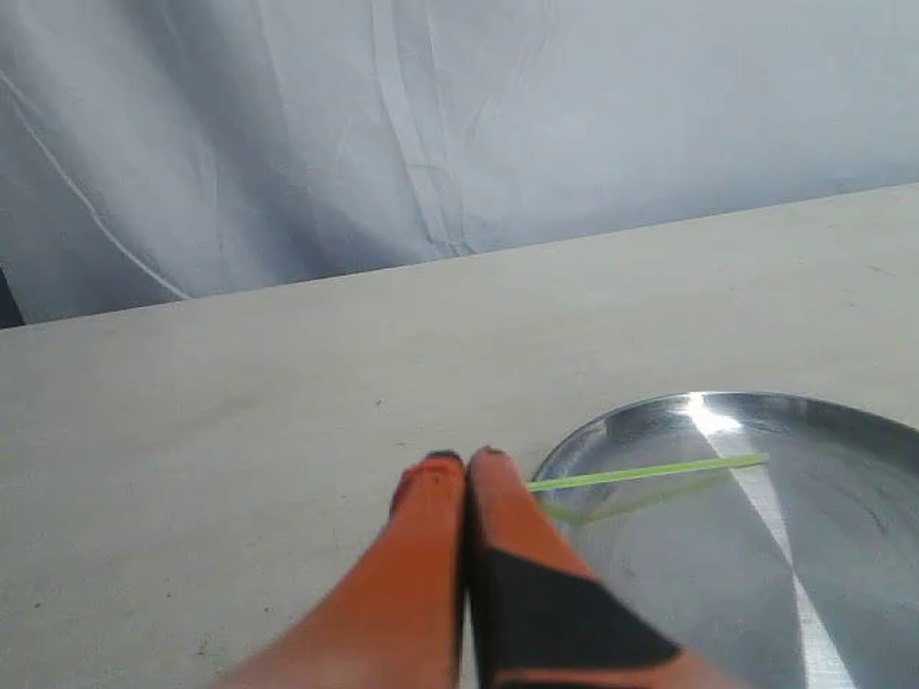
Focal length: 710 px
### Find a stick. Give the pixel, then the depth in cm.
<646, 471>, 39.7cm

